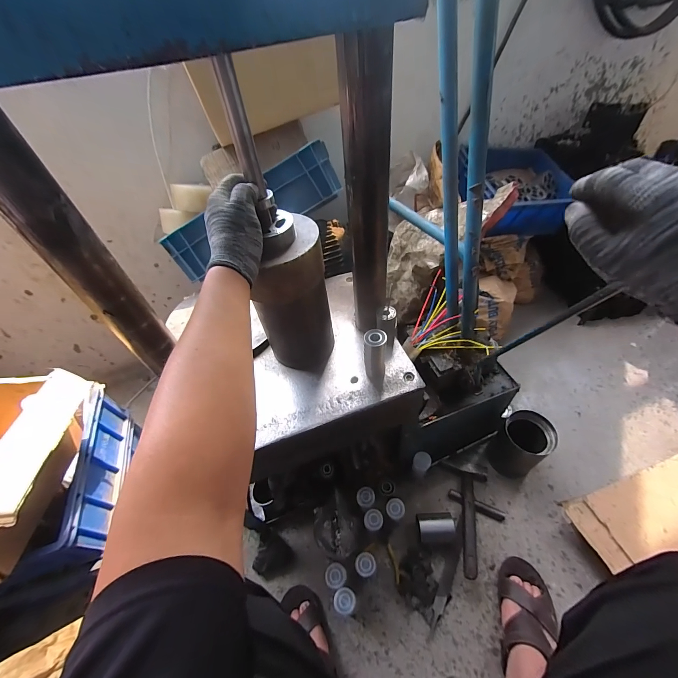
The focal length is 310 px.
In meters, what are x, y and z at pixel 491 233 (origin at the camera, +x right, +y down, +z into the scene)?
(0.516, -0.353, 1.039)

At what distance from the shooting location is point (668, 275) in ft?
0.78

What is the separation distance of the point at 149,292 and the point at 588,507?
1393mm

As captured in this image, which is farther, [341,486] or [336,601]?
[341,486]

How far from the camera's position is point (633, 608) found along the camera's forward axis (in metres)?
0.34

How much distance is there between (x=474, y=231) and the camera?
1.685ft

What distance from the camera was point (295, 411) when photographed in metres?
0.57

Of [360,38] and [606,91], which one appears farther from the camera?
[606,91]

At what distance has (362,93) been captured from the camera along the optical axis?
36.6 centimetres

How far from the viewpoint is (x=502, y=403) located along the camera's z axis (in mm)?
845

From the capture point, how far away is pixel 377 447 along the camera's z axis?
0.80 metres

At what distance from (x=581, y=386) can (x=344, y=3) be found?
1.19m

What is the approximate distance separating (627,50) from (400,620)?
1.88m

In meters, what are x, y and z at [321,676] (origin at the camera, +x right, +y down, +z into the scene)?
(-0.020, 0.409, 0.370)

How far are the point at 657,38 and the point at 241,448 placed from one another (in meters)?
1.87

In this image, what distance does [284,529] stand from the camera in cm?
80.8

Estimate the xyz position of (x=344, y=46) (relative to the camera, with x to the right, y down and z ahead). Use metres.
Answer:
(0.007, -0.312, 0.339)

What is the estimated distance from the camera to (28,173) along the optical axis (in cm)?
32.7

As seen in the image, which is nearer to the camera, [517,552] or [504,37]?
[517,552]

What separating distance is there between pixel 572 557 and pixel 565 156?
4.383 feet

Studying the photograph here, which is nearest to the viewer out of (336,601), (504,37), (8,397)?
(336,601)

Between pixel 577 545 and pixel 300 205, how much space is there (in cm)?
105.4

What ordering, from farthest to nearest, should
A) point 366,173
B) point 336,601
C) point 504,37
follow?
point 504,37 > point 336,601 > point 366,173
